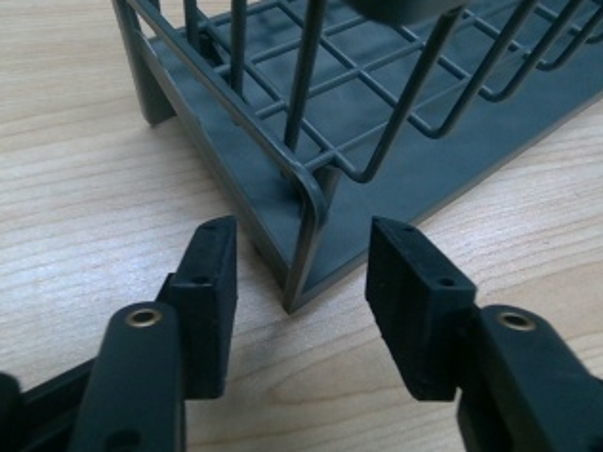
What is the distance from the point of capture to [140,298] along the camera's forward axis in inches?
4.92

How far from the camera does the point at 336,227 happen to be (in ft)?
0.376

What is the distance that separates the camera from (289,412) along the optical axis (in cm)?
11.7

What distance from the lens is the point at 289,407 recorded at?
4.63 inches

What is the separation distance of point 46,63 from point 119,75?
1.23 inches

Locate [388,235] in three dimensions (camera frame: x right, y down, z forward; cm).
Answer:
(1.8, 0.2, 8.8)

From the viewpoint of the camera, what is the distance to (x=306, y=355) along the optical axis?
0.412 feet

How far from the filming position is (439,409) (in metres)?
0.124

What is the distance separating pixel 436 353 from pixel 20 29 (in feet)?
0.692

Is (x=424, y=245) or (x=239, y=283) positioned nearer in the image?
(x=424, y=245)

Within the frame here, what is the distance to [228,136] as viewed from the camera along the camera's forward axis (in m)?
0.103

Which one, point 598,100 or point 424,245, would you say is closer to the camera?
point 424,245

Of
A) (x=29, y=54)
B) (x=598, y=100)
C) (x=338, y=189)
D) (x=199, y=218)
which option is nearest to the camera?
(x=338, y=189)

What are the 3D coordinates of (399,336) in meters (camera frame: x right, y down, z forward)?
(0.019, 0.022, 0.084)

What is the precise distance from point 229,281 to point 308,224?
22 millimetres

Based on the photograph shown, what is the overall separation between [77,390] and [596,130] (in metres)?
0.226

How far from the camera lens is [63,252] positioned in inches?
5.04

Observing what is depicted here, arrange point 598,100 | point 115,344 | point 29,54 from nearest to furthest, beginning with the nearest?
point 115,344, point 29,54, point 598,100

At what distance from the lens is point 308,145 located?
0.112 m

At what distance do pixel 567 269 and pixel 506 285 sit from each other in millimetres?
26

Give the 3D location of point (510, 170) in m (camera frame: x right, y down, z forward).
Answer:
(0.085, -0.023, 0.178)

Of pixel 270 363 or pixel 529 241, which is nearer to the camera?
pixel 270 363

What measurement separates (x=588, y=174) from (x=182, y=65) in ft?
0.557
